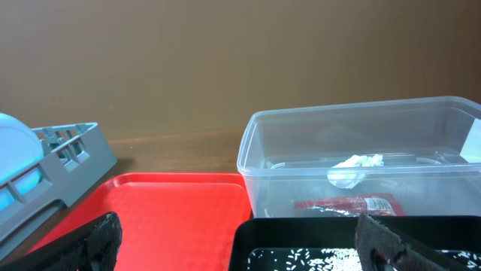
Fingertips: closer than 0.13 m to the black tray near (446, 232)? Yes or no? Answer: no
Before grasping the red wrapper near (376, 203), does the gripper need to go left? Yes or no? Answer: no
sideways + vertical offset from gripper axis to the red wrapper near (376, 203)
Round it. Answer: 0.15 m right / 0.11 m down
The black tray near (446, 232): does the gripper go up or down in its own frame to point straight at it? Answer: down
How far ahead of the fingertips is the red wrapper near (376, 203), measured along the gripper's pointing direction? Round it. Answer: approximately 0.14 m
